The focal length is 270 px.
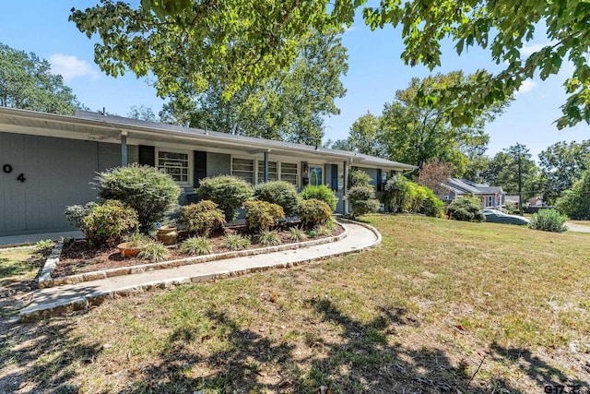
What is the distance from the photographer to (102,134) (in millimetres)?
7309

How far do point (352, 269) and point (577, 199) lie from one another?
44818 millimetres

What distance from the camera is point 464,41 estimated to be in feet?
9.71

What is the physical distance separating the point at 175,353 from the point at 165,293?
1.53 metres

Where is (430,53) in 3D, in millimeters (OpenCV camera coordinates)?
(1745, -1846, 3480)

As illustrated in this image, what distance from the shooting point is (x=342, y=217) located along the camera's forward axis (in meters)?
12.7

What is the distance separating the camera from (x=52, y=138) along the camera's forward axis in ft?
24.4

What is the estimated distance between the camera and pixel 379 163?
16.4 meters

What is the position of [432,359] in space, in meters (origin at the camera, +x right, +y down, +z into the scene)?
(1.28, 1.51, 2.51)

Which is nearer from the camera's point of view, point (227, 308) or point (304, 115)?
point (227, 308)

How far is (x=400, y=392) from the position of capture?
2.08 metres

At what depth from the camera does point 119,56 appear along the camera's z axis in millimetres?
4785

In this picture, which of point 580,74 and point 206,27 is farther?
point 206,27

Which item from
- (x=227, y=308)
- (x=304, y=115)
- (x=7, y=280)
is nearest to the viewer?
(x=227, y=308)

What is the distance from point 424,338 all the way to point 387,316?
488 millimetres

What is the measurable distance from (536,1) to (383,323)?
3255mm

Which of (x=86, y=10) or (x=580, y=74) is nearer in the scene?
(x=580, y=74)

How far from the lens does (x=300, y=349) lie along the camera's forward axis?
8.45 feet

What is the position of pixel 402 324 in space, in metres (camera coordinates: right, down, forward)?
(1.25, 1.48, 3.13)

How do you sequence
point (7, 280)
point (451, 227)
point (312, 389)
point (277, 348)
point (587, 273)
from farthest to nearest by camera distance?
1. point (451, 227)
2. point (587, 273)
3. point (7, 280)
4. point (277, 348)
5. point (312, 389)

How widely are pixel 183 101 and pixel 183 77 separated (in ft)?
56.3

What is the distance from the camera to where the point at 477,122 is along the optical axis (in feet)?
85.7

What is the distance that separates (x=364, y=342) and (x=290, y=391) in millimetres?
1012
